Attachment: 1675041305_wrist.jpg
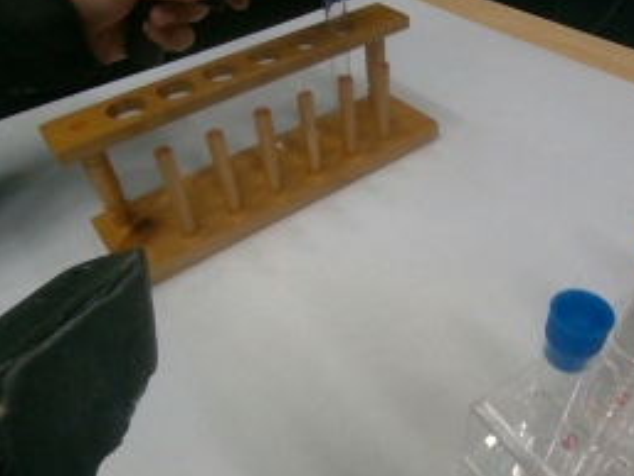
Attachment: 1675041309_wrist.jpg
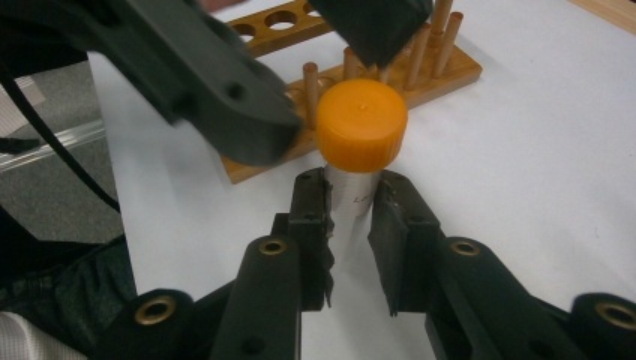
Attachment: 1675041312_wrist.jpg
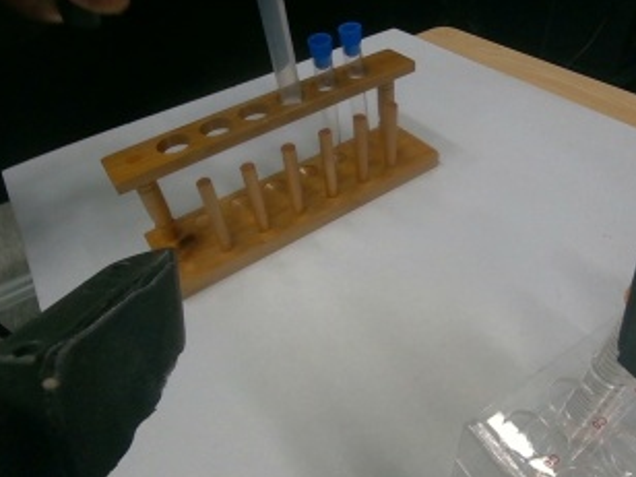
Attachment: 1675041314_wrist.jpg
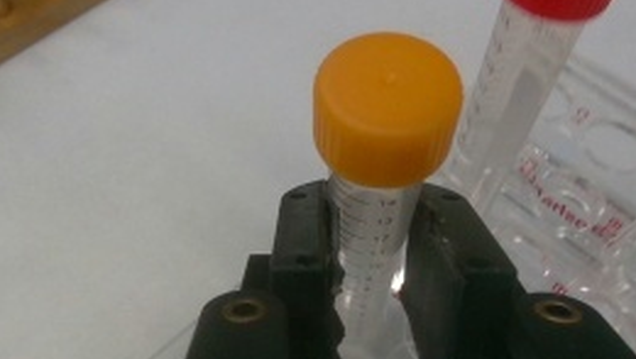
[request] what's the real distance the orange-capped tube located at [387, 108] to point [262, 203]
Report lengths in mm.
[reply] 156mm.
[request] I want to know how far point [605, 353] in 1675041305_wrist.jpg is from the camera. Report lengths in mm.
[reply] 178mm.
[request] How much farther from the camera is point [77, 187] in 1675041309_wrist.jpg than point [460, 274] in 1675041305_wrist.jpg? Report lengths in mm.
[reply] 754mm.
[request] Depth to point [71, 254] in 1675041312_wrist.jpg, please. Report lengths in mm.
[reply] 364mm.
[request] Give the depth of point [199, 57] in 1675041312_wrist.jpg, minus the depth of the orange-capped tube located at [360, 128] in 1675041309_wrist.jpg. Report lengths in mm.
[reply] 1047mm.
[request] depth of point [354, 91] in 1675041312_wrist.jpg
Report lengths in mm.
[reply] 335mm.
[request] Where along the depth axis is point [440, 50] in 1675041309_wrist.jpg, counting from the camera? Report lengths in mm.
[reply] 262mm.
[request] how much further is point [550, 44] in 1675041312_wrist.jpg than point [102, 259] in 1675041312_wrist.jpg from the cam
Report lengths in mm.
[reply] 1028mm.
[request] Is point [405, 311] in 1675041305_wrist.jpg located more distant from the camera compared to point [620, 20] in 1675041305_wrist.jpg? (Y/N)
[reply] N.
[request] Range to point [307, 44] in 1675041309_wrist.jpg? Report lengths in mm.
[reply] 340mm.
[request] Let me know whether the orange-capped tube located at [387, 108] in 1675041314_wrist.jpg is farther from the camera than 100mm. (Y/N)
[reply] N.
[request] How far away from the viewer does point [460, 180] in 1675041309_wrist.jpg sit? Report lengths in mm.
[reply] 241mm.
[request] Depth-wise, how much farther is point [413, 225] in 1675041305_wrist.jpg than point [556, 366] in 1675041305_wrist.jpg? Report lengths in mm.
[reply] 191mm.
